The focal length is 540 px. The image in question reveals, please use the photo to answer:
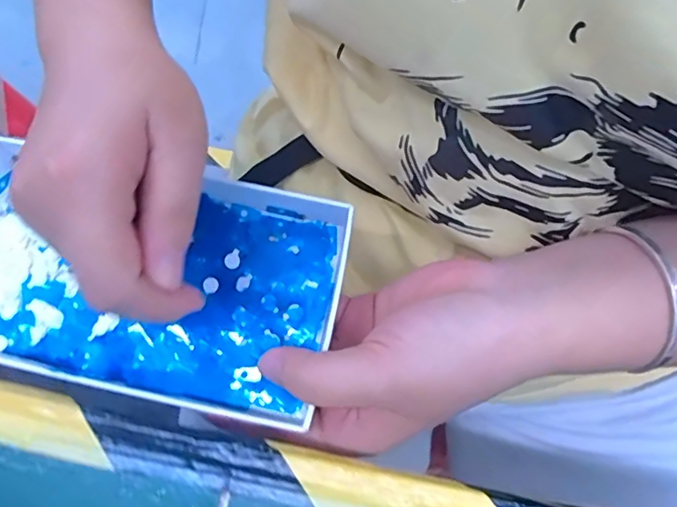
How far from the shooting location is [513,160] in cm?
24.6

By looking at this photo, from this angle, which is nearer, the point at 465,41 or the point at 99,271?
the point at 99,271

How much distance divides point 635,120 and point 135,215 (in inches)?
6.89

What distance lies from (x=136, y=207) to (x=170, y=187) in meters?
0.01

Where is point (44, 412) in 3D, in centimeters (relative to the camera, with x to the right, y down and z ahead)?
(-11.3, 6.1, 19.6)

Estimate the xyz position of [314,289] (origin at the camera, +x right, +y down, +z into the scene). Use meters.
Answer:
(-0.012, 0.017, 0.249)

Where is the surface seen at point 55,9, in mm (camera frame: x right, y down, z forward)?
(-123, -106, 222)

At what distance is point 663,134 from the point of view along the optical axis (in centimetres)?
19.4

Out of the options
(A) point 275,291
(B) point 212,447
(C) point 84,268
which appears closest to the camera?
(C) point 84,268

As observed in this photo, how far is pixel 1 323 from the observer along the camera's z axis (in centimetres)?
23.3

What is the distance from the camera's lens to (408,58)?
20.8 centimetres

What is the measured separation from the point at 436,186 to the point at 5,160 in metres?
0.21

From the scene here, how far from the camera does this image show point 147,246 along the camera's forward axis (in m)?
0.18

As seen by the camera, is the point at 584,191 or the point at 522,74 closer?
the point at 522,74

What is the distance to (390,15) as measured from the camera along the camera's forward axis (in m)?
0.20

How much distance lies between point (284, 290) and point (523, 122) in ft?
0.40

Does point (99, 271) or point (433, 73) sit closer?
point (99, 271)

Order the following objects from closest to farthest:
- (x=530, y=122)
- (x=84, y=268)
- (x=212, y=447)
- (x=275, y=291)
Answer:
(x=84, y=268)
(x=212, y=447)
(x=530, y=122)
(x=275, y=291)

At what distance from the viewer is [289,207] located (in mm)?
258

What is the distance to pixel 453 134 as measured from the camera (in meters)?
0.25

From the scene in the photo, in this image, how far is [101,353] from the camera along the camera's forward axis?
0.23 m
